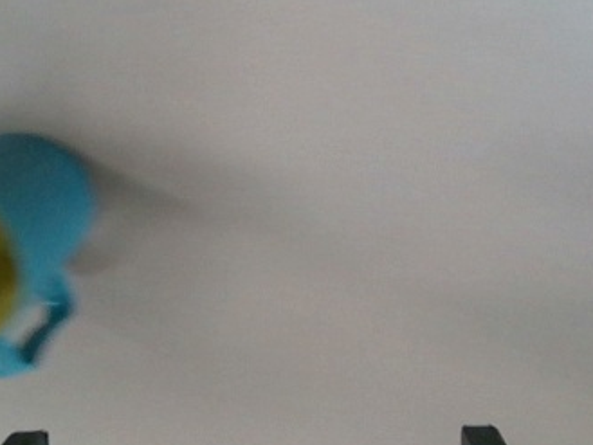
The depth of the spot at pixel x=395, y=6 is 33.4 centimetres.
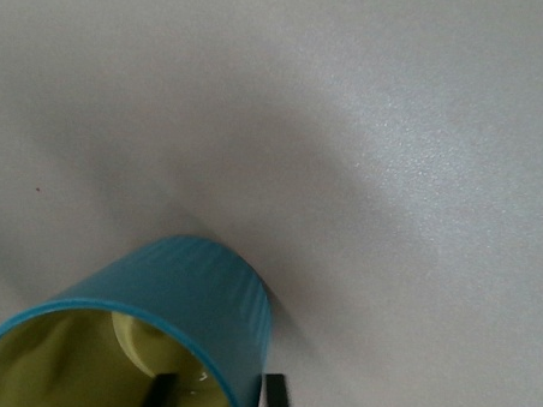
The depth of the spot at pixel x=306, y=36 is 18.4 centimetres.
